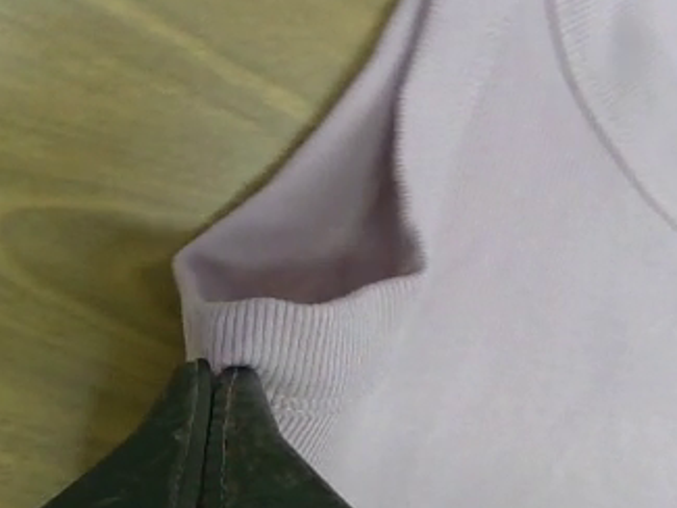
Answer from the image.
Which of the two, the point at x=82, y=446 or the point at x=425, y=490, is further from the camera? the point at x=425, y=490
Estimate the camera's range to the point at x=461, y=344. ~22.0 centimetres
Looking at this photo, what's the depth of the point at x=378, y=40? ~19.8 centimetres
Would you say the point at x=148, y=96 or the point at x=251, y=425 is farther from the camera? the point at x=148, y=96
